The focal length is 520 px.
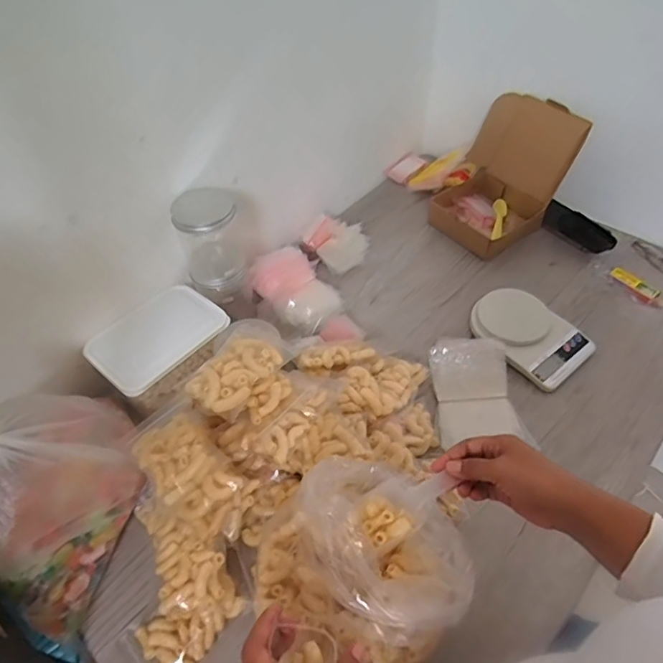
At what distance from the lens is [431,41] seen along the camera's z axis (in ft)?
3.193

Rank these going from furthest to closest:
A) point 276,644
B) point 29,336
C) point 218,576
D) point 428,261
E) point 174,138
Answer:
point 428,261
point 174,138
point 29,336
point 218,576
point 276,644

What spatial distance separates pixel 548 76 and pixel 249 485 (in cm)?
82.7

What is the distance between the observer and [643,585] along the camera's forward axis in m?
0.418

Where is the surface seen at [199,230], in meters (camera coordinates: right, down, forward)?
(-0.182, -0.139, 0.714)

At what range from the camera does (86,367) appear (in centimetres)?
72.6

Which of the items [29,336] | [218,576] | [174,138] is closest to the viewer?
[218,576]

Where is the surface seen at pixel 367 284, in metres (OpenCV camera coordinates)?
(0.064, -0.085, 0.939)

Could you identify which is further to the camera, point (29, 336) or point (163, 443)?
point (29, 336)

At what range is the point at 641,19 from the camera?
68.6 centimetres

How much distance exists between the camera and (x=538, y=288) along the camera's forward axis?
94.0 cm

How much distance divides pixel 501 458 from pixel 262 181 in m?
0.587

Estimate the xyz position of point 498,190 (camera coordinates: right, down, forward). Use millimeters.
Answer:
(339, -286, 1053)

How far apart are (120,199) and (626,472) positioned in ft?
2.625

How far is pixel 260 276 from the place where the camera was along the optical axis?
879mm

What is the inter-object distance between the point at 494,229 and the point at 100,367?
74.1cm

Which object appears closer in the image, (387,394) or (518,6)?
(387,394)

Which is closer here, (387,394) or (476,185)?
(387,394)

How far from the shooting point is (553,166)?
3.373 feet

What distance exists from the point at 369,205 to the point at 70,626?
86.0cm

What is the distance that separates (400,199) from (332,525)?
2.629 ft

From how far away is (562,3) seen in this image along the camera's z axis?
74.6cm

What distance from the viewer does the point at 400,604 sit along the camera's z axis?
0.424 meters
